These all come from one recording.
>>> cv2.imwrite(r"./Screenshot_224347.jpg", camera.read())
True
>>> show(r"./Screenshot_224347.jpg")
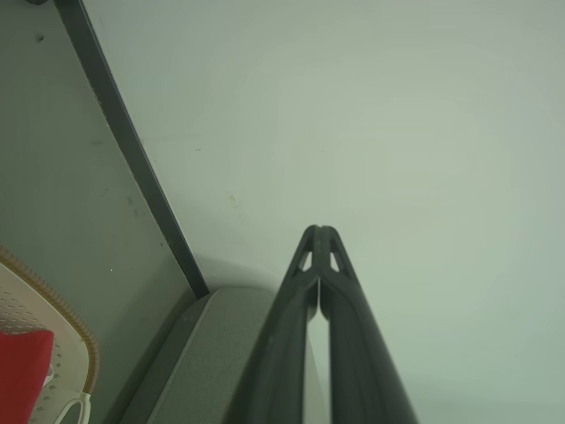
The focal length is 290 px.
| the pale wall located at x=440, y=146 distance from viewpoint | 50.9 cm |
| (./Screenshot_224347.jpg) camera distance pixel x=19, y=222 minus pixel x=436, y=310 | -22.8 cm |
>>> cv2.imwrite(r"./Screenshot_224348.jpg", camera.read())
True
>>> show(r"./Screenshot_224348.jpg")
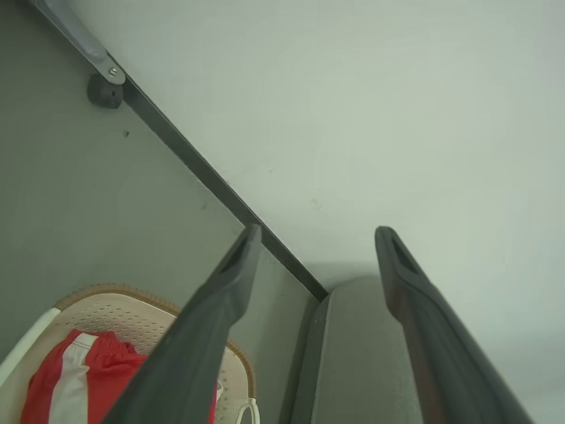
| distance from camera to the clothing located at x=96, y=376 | 35.5 cm |
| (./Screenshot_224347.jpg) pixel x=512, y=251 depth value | 57.1 cm |
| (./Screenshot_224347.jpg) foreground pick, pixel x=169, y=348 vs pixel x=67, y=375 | Pixel x=67, y=375 |
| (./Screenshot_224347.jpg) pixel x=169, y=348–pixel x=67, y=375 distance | 35.3 cm |
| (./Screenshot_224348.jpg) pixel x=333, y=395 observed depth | 58.4 cm |
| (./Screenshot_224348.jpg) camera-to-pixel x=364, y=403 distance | 53.5 cm |
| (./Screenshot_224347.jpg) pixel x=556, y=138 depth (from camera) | 45.1 cm |
